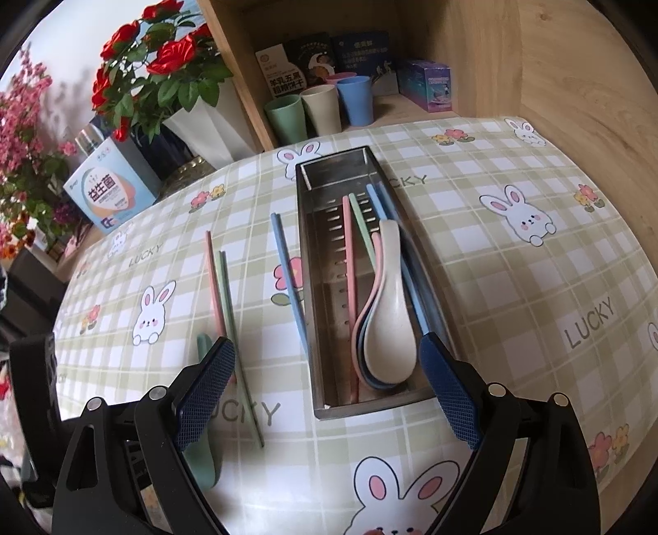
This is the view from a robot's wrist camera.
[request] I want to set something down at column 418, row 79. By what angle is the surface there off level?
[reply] 90 degrees
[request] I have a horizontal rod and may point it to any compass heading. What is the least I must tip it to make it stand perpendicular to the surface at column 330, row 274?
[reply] 87 degrees
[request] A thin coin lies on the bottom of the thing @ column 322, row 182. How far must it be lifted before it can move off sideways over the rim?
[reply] 3.9 cm
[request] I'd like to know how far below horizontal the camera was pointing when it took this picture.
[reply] 51 degrees
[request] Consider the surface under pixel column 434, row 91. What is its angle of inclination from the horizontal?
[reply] 90 degrees
